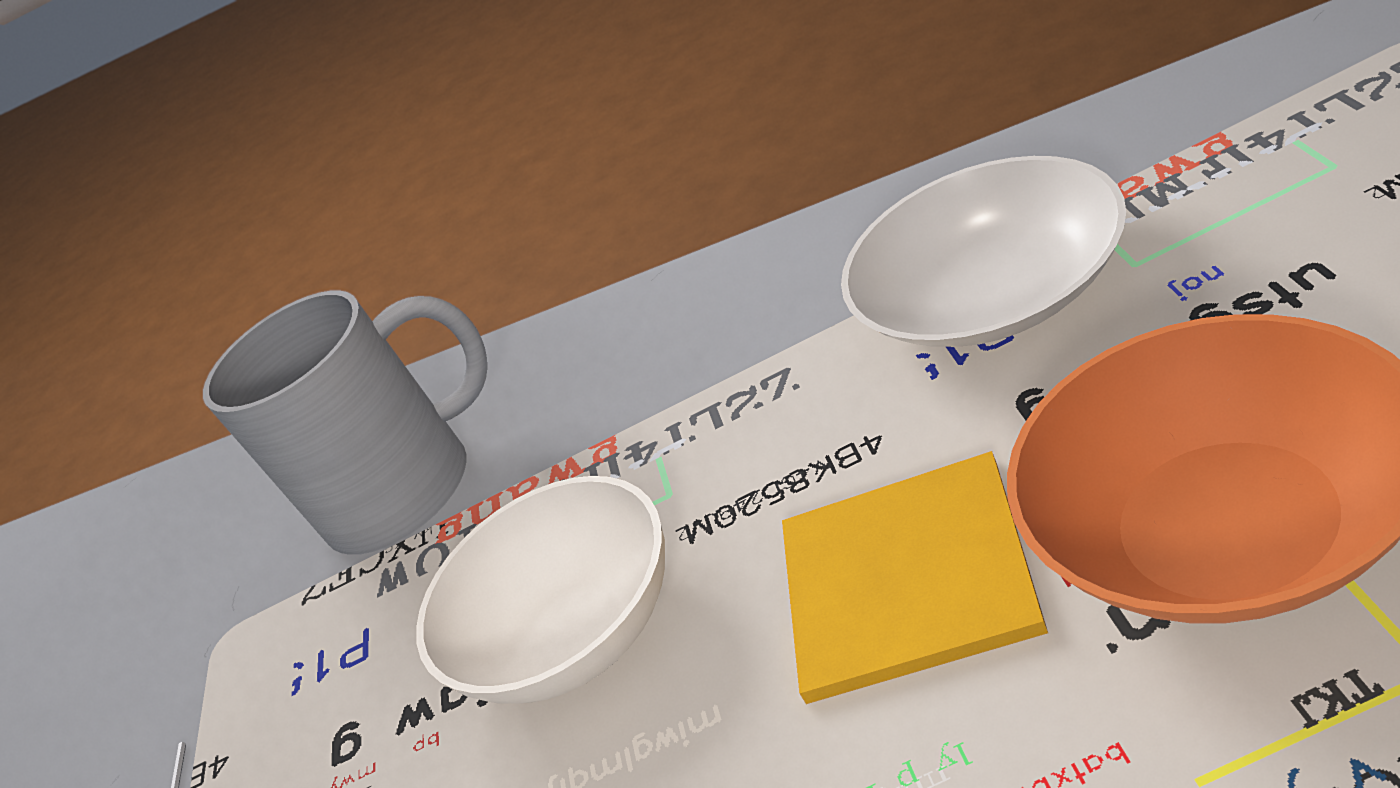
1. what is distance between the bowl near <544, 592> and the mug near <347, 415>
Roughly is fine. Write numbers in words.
one hundred twenty millimetres
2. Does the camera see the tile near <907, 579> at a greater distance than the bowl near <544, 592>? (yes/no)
no
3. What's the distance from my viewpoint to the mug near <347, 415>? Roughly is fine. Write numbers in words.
five hundred fifty-seven millimetres
